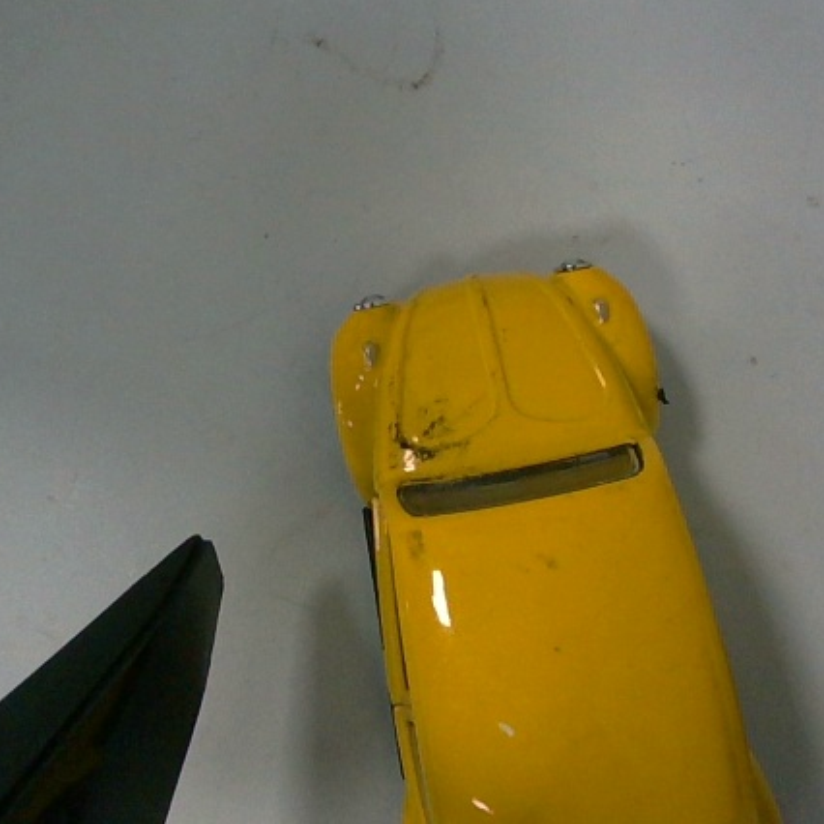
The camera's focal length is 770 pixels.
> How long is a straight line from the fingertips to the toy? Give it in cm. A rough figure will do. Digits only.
1
